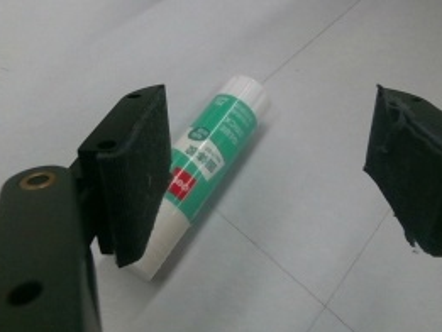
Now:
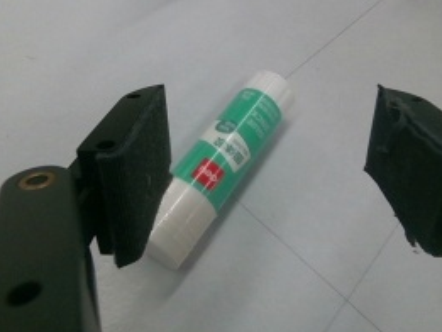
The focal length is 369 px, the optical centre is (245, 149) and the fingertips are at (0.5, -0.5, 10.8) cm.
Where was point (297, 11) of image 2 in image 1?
[275, 12]
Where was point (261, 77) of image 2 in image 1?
[235, 82]
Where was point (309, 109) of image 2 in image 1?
[287, 112]
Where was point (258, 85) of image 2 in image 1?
[232, 90]
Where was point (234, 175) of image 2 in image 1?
[207, 183]
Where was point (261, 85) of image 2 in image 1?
[235, 90]
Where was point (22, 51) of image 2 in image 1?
out of view
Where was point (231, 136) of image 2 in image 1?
[203, 144]
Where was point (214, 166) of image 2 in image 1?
[186, 176]
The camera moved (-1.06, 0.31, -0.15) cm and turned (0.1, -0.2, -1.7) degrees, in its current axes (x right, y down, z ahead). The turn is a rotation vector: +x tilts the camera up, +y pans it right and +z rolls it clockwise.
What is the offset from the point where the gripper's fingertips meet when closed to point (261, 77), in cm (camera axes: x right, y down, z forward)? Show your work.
Match in image 1: (235, 82)
Lens distortion: small
Corrected for the turn = (235, 82) rotated by (-0.1, 0.2, 1.7) degrees = (238, 82)
Disparity in x = 238 − 261 = -23 px
Pixels from centre = 238 − 245 = -7 px
Depth = (focal length × move right − pixels from centre × move ahead) ÷ disparity = (369 × (-1.06) − (-7) × (-0.15)) ÷ (-23) = (-391.14 − 1.05) ÷ (-23) = -392.19 ÷ (-23) = 17.1 cm
Right of the camera = (x − centre x) × depth ÷ focal length = (261 − 245) × 17.1 ÷ 369 = 0.7 cm
Down from the camera = (y − centre y) × depth ÷ focal length = (77 − 149) × 17.1 ÷ 369 = -3.3 cm
Offset = (right, down, depth) − fingertips = (0.7, -3.3, 17.1) − (0.5, -0.5, 10.8) = (0.2, -2.8, 6.3) cm
Between the fingers? no
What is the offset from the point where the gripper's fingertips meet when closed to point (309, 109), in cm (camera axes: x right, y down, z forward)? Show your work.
Match in image 1: (287, 112)
Lens distortion: small
Corrected for the turn = (287, 112) rotated by (-0.1, 0.2, 1.7) degrees = (289, 114)
Disparity in x = 289 − 309 = -20 px
Pixels from centre = 289 − 245 = 44 px
Depth = (focal length × move right − pixels from centre × move ahead) ÷ disparity = (369 × (-1.06) − 44 × (-0.15)) ÷ (-20) = (-391.14 − (-6.6)) ÷ (-20) = -384.54 ÷ (-20) = 19.2 cm
Right of the camera = (x − centre x) × depth ÷ focal length = (309 − 245) × 19.2 ÷ 369 = 3.3 cm
Down from the camera = (y − centre y) × depth ÷ focal length = (109 − 149) × 19.2 ÷ 369 = -2.1 cm
Offset = (right, down, depth) − fingertips = (3.3, -2.1, 19.2) − (0.5, -0.5, 10.8) = (2.8, -1.6, 8.4) cm
Between the fingers? no
